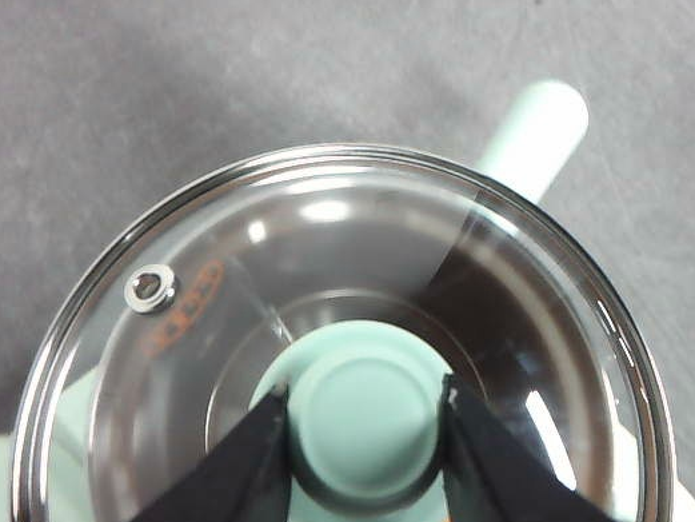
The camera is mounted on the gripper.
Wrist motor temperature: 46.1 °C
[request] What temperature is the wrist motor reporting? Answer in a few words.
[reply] 46.1 °C
[request] Say whether the surface at x=139, y=46 sits closer to the lens than the surface at x=168, y=310 does.
[reply] Nope
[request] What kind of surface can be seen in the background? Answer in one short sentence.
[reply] It is a plain, mottled grey surface.
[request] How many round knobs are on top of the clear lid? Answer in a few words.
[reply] Just one knob.
[request] Depth-wise, the surface at x=434, y=491 or the surface at x=204, y=134: which comes first?
[reply] surface at x=434, y=491
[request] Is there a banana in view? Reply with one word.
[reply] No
[request] Identify whichever of the surface at x=592, y=159 and the small steel vent at x=147, y=286 lies farther from the camera.
[reply] surface at x=592, y=159
